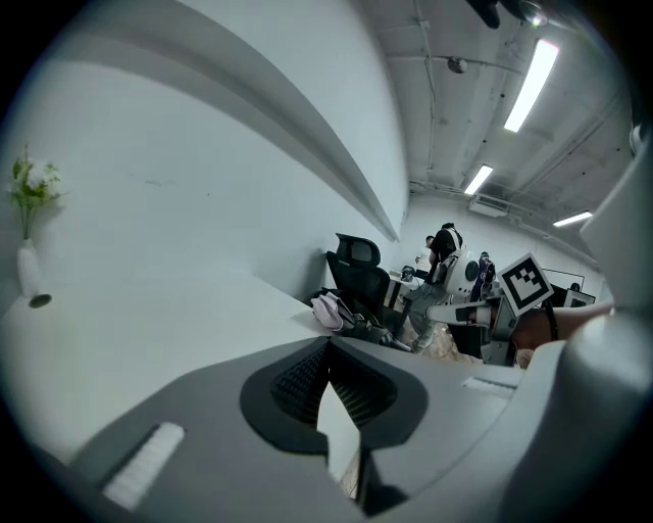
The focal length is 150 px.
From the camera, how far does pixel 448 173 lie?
2.83 metres

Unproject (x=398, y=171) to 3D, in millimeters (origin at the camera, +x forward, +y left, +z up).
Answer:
(2060, -1123, 1394)

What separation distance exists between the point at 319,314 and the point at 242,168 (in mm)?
560

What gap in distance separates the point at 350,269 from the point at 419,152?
3205 mm

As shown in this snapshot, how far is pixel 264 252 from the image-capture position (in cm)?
66.7

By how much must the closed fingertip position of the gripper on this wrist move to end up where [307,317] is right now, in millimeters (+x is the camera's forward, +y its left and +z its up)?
(301, 58, -102)

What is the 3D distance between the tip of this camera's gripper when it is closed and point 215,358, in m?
0.24

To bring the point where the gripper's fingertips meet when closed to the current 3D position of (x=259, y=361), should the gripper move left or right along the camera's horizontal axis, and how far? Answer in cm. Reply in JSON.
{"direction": "left", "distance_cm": 4.3}

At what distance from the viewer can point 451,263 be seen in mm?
1134

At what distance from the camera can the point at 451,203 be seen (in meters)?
3.68

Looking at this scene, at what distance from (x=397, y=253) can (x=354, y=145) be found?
3998mm

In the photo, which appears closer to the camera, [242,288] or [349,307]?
[242,288]

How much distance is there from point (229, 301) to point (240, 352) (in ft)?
0.63

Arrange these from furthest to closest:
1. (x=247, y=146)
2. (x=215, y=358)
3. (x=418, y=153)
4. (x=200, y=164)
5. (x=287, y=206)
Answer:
(x=418, y=153) > (x=287, y=206) > (x=247, y=146) > (x=200, y=164) > (x=215, y=358)

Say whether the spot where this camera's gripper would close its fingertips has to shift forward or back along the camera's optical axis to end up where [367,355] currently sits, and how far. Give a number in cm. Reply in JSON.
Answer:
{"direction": "back", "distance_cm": 3.2}

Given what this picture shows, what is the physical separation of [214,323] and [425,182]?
4.80 meters

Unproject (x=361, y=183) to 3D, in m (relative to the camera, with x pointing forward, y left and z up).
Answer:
(1.124, -0.283, 0.614)

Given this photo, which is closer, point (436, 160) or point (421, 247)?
point (436, 160)

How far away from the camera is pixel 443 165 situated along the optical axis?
2672 mm

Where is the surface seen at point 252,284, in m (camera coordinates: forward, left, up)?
(0.528, 0.268, -0.086)

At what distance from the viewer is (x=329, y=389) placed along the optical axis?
202mm

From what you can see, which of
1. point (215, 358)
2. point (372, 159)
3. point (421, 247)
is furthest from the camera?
point (421, 247)

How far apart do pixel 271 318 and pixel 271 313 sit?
0.03 meters

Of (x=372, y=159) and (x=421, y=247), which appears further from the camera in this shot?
(x=421, y=247)

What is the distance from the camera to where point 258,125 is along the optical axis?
1.485 ft

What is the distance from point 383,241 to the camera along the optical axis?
2.80 m

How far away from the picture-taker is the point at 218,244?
48.2cm
